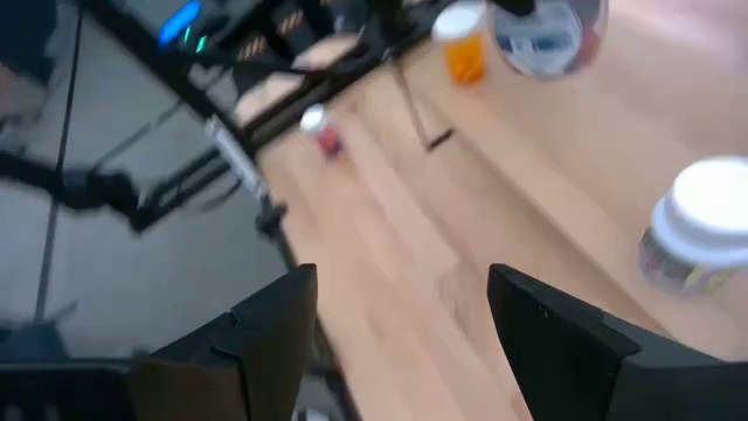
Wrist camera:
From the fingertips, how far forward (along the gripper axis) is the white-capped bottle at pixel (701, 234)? 74 millimeters
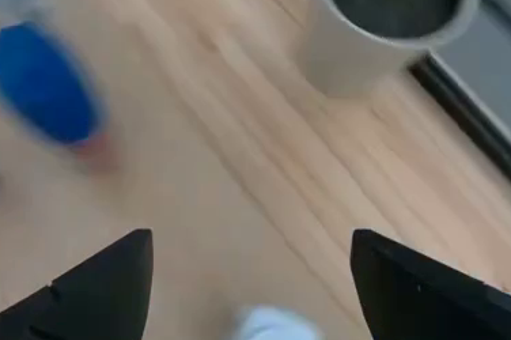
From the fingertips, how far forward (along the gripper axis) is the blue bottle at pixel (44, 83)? 108 millimeters
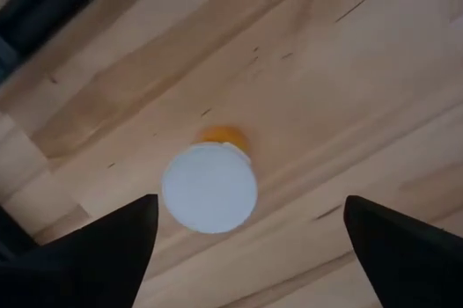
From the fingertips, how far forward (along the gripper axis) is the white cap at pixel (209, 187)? 20 millimeters
